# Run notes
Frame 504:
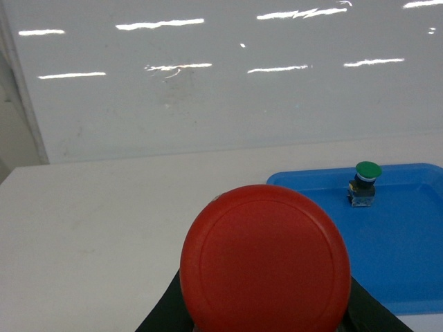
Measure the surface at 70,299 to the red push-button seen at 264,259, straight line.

~427 mm

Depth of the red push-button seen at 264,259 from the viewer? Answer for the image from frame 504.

~63 mm

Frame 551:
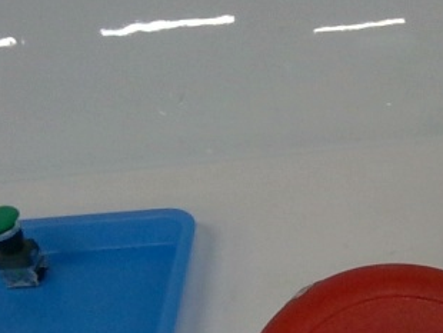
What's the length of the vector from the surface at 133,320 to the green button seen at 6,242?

~135 mm

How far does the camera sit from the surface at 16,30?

~745 mm

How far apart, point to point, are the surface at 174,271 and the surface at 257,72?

~307 mm

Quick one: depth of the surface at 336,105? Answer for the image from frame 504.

~632 mm

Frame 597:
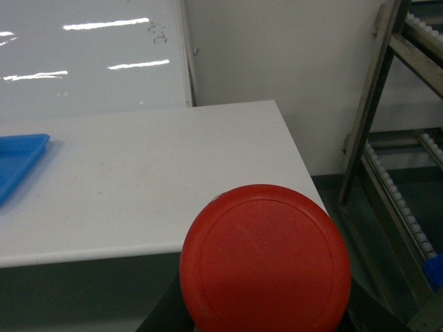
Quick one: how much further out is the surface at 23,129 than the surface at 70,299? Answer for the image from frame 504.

~248 mm

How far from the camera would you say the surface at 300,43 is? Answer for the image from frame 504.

~577 mm

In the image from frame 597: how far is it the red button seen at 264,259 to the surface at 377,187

~1201 mm

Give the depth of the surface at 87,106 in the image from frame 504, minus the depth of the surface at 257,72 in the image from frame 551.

-118 mm

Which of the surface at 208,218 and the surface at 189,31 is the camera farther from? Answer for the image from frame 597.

the surface at 189,31

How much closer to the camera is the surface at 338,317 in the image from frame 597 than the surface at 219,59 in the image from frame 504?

519 mm

